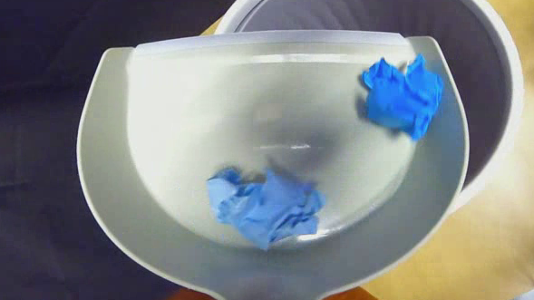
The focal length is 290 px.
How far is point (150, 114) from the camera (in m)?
0.15
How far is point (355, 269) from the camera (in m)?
0.11
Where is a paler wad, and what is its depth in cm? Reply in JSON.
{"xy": [264, 206], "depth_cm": 13.6}
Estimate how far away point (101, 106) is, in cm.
13.3
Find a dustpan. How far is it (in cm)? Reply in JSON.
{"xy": [268, 146], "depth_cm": 14.8}
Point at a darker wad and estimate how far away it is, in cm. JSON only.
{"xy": [403, 97], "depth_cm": 12.9}
